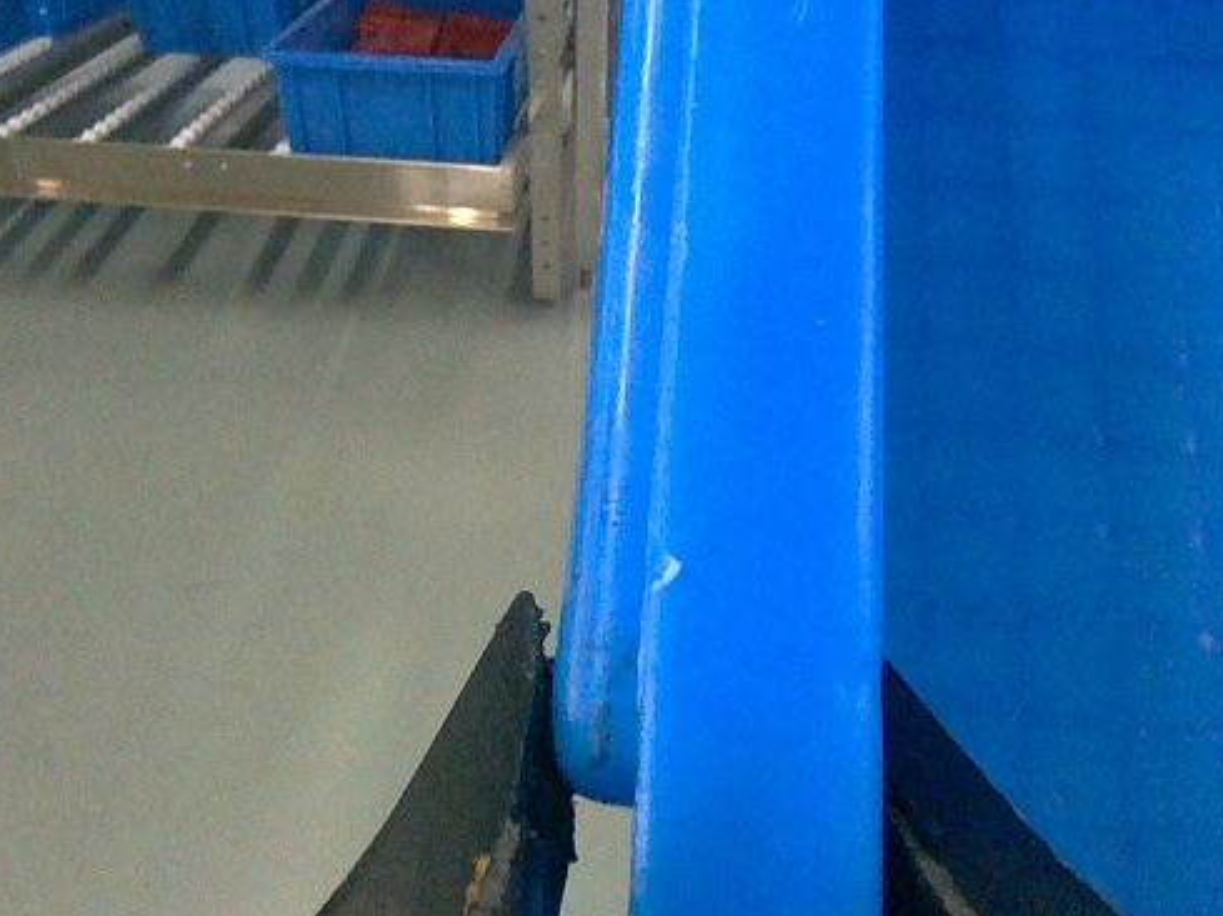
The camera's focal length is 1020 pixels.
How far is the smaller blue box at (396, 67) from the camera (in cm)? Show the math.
Actual span ≈ 34.4 cm
Edges: (268, 60), (525, 75)
Span in the image = √((525 − 268)² + (75 − 60)²) = 257 px
Depth = focal length × actual span ÷ span in the image = 1020 × 34.4 ÷ 257 = 136.5 cm
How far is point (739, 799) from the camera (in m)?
0.064
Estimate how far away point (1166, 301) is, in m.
0.242
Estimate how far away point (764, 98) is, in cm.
7.5
